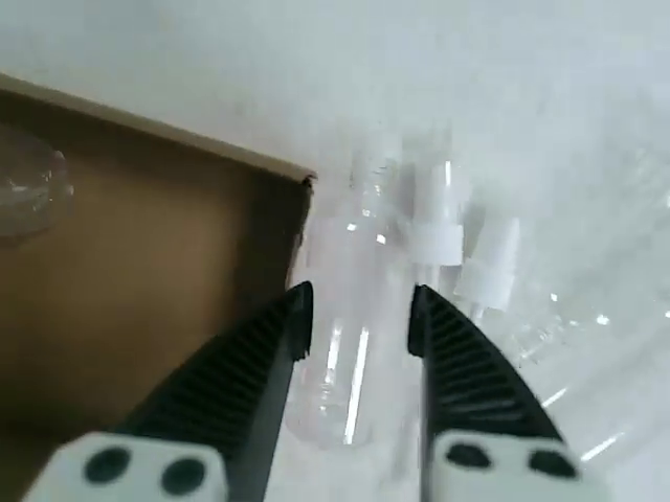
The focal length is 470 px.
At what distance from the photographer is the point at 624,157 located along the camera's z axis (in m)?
0.200

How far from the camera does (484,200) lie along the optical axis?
0.665 ft

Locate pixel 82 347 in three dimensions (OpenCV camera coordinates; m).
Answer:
(-0.109, 0.045, 0.212)

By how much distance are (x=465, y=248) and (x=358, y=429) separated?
0.315 feet

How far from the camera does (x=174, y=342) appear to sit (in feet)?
0.695

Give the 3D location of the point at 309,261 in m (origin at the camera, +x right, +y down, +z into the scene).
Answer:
(-0.008, 0.007, 0.207)

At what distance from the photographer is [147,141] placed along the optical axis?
198 millimetres

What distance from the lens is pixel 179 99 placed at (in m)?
0.200

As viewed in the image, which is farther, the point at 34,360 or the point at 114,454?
the point at 34,360

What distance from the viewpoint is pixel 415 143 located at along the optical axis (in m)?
0.200

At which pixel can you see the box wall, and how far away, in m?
[158, 137], 0.197 m

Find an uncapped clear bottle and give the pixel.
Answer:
[351, 315]

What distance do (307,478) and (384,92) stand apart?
0.178 m

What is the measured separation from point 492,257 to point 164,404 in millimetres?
143

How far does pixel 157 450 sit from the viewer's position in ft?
0.251

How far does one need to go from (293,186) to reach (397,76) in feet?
0.205

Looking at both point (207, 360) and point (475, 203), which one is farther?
point (475, 203)

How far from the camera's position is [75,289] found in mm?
208
